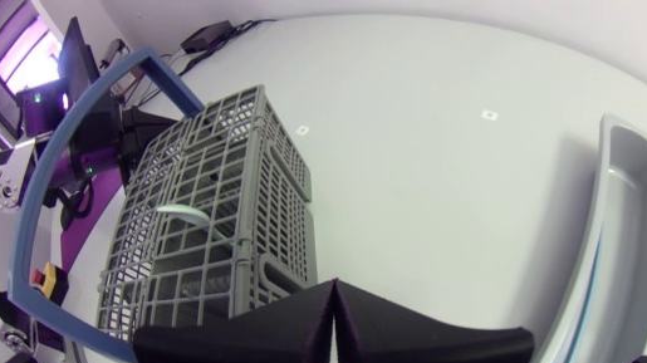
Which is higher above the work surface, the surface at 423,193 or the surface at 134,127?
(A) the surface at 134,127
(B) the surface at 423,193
(A) the surface at 134,127
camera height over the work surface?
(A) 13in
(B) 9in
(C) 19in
(B) 9in
